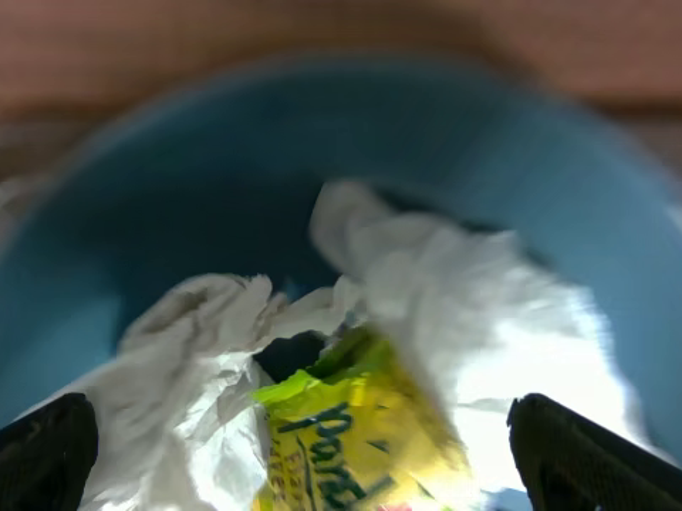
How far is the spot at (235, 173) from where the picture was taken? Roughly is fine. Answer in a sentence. It's about 12cm away.
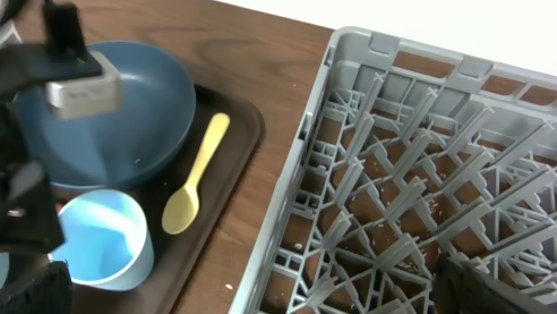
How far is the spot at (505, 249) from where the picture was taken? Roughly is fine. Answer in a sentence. It's about 36cm away.
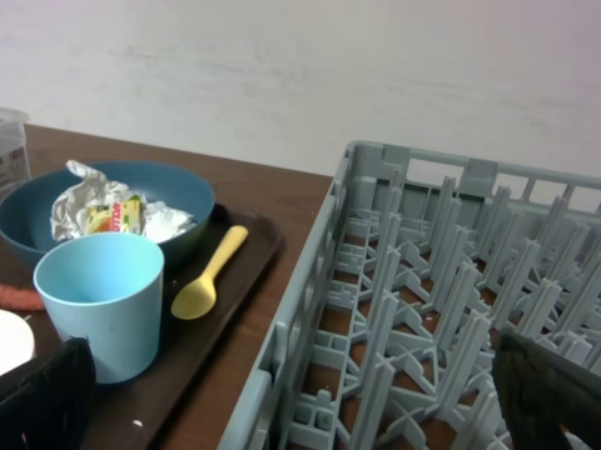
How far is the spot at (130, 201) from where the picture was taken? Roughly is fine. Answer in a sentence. It's about 40cm away.
